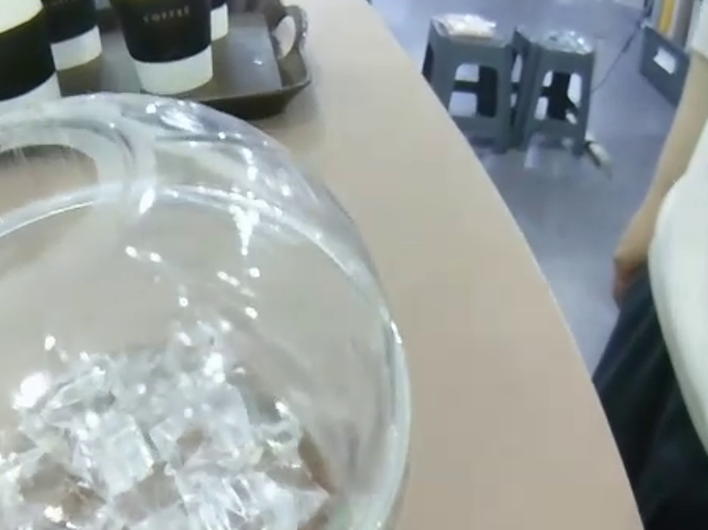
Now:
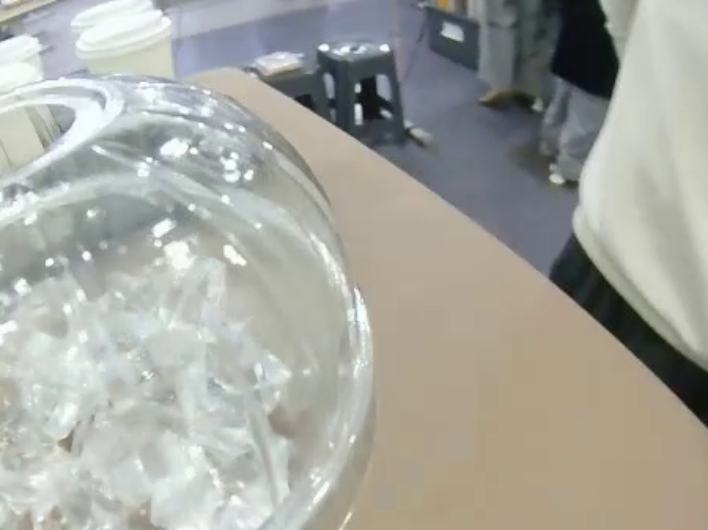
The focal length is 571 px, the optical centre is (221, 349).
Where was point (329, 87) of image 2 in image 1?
[517, 68]
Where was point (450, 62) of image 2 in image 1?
[655, 91]
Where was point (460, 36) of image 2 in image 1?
[671, 68]
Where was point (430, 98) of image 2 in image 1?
[619, 117]
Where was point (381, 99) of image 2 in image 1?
[569, 102]
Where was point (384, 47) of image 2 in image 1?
[585, 47]
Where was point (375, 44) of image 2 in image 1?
[576, 40]
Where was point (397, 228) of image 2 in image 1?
[411, 224]
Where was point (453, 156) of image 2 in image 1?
[625, 187]
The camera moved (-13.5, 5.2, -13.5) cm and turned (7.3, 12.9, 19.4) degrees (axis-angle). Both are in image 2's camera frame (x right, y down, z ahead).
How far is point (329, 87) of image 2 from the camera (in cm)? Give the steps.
In image 1: (517, 68)
Lens distortion: too large to triangulate
Estimated depth ≈ 207.1 cm
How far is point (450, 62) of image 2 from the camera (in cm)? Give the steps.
In image 1: (655, 91)
Lens distortion: too large to triangulate
Estimated depth ≈ 273.6 cm
